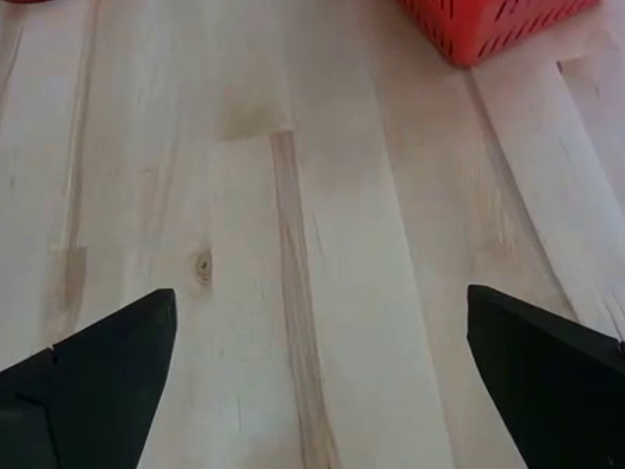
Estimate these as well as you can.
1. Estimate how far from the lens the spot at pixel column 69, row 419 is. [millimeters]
62 millimeters
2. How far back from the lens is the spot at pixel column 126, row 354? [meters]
0.079 meters
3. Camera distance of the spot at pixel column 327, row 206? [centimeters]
21.3 centimeters
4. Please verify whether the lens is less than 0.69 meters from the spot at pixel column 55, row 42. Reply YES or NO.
YES
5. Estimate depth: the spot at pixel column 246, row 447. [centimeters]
17.6 centimeters
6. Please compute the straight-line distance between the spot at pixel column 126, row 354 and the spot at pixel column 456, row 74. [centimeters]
21.2 centimeters
